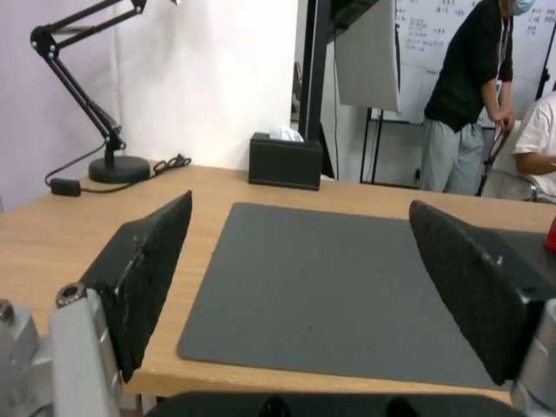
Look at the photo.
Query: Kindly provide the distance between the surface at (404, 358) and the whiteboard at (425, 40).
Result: 2.92 m.
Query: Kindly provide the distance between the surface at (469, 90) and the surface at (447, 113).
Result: 0.17 m.
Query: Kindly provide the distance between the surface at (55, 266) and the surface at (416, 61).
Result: 3.00 m.
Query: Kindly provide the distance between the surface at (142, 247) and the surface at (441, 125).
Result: 2.33 m.
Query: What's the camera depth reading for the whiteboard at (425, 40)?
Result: 2.61 m.
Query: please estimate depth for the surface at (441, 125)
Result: 2.02 m.
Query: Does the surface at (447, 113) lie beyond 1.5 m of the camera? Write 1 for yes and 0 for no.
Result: 1
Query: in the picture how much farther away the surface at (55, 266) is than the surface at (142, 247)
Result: 0.31 m.
